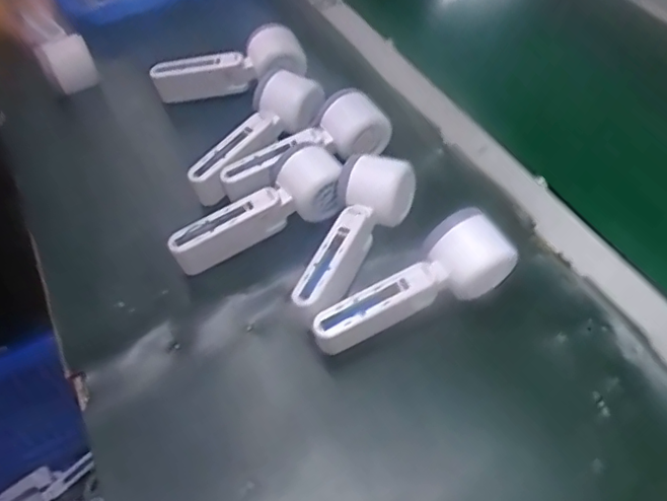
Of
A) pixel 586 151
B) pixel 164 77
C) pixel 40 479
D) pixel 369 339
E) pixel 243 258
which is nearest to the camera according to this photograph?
pixel 369 339

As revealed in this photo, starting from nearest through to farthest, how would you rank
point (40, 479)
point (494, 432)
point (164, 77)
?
point (494, 432) → point (164, 77) → point (40, 479)

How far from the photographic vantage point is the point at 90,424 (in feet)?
1.453

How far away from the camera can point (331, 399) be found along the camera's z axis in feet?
1.499

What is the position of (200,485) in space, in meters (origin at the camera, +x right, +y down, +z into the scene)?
(-0.091, 0.161, 0.418)

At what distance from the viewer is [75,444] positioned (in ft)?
3.345

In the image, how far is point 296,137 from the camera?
549mm

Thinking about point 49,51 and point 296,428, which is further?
point 49,51

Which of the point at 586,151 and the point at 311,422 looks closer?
the point at 311,422

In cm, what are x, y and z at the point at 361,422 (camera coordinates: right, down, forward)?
(2.0, 12.5, 44.6)

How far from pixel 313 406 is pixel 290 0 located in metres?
0.438

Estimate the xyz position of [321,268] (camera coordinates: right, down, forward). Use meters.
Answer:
(-0.009, 0.013, 0.464)

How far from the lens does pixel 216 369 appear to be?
1.532ft

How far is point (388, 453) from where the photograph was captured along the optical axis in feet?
1.413

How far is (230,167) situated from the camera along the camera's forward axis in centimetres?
54.1

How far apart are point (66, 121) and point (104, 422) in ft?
1.041

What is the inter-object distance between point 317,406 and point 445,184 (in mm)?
246

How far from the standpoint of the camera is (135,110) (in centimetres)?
68.3

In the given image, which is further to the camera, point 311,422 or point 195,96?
point 195,96

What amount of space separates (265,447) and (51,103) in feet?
1.210

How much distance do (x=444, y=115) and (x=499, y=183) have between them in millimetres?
99

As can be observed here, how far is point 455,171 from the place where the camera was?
574mm

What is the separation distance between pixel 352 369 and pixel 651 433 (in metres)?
0.211
